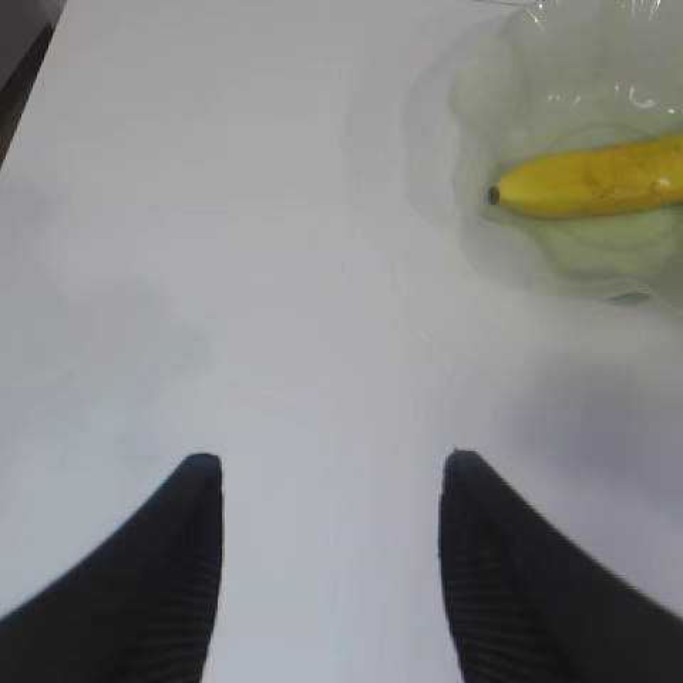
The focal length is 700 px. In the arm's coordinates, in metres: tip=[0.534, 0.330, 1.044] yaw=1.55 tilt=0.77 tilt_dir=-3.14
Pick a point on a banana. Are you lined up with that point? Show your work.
Banana: at (639, 170)
Where the gripper would land if lowered straight down: (335, 579)
Gap right in the picture ≈ 0.174 m
Gap up in the picture ≈ 0.218 m
Picture right, in the arm's axes = (cos(yaw), sin(yaw)) = (cos(1.55), sin(1.55)) = (0.021, 1.000)
Picture up, in the arm's axes = (-sin(yaw), cos(yaw)) = (-1.000, 0.021)
Move = gap right * picture right + gap up * picture up = 0.174 * (0.021, 1.000) + 0.218 * (-1.000, 0.021) = (-0.214, 0.179) m
Target = tip + move = (0.534, 0.330) + (-0.214, 0.179) = (0.320, 0.509) m
Length of the move = sqrt((-0.214)^2 + 0.179^2) = 0.279 m
Lined up (within 0.02 m)? 0.279 >= 0.02, so no
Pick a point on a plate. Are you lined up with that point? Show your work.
Plate: at (547, 86)
Where the gripper would land if lowered straight down: (335, 579)
Gap right in the picture ≈ 0.135 m
Gap up in the picture ≈ 0.293 m
Picture right, in the arm's axes = (cos(yaw), sin(yaw)) = (cos(1.55), sin(1.55)) = (0.021, 1.000)
Picture up, in the arm's axes = (-sin(yaw), cos(yaw)) = (-1.000, 0.021)
Move = gap right * picture right + gap up * picture up = 0.135 * (0.021, 1.000) + 0.293 * (-1.000, 0.021) = (-0.290, 0.141) m
Target = tip + move = (0.534, 0.330) + (-0.290, 0.141) = (0.244, 0.471) m
Length of the move = sqrt((-0.290)^2 + 0.141^2) = 0.322 m
Lined up (within 0.02 m)? 0.322 >= 0.02, so no
